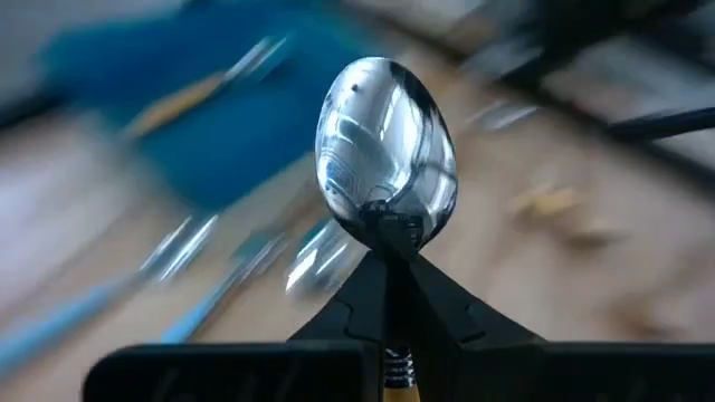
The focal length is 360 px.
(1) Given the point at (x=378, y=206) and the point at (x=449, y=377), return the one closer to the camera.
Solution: the point at (x=449, y=377)
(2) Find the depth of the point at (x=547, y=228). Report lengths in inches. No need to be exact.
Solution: ~15 inches
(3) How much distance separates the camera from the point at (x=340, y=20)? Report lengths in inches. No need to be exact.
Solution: ~21 inches
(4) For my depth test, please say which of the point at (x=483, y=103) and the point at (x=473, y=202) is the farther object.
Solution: the point at (x=483, y=103)
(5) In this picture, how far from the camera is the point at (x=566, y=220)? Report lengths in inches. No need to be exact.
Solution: ~15 inches
